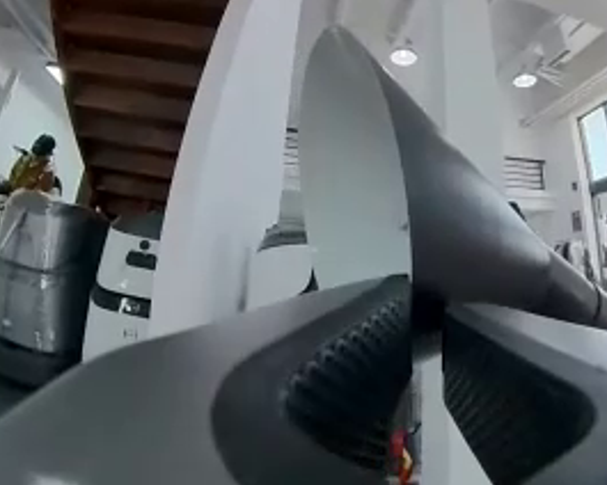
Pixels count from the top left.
Of point (214, 99) and point (223, 271), the more remote from the camera is point (223, 271).
Of point (486, 122) and point (161, 179), the more remote from the camera is point (161, 179).
Of point (452, 104) and point (569, 154), the more remote from the camera is point (569, 154).
Point (193, 147) lies at roughly 117.7 cm from the camera.
The 3D distance between point (569, 154) and point (161, 179) comes to 761.9 cm.
